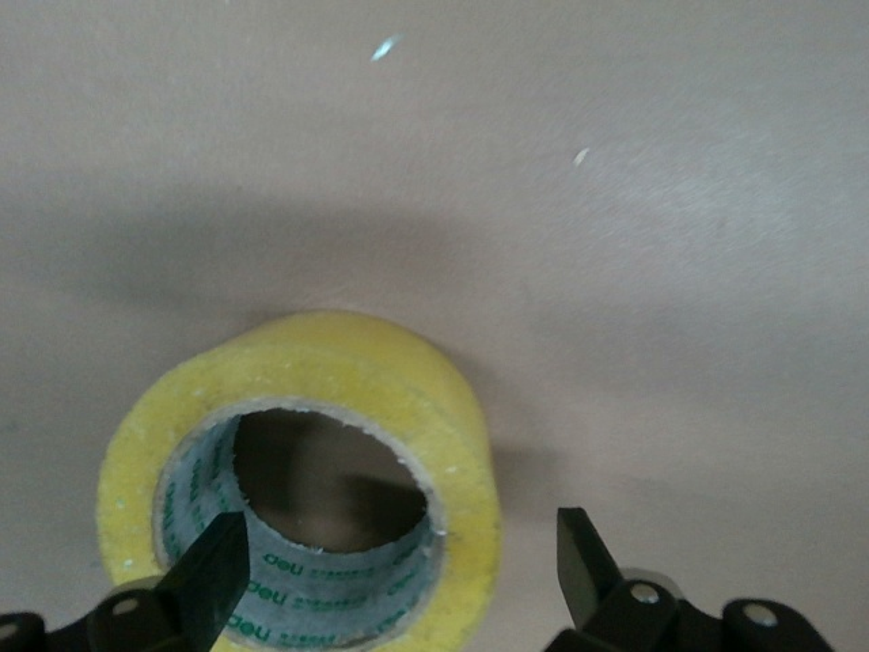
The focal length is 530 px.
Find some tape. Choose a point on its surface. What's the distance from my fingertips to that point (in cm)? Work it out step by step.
Where the fingertips would meet: at (403, 519), depth: about 16.4 cm
Tape: at (414, 591), depth: about 14.6 cm
Forward = object depth - fingertip depth = 14.6 - 16.4 = -1.8 cm
Right of the fingertips: about 0.4 cm
Down from the fingertips: about 1.4 cm
Total distance = sqrt(forward^2 + right^2 + down^2) = sqrt((-1.8)^2 + 0.4^2 + 1.4^2) = 2.3 cm
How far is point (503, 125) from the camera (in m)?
0.15
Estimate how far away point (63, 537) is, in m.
0.18
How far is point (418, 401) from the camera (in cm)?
12.3
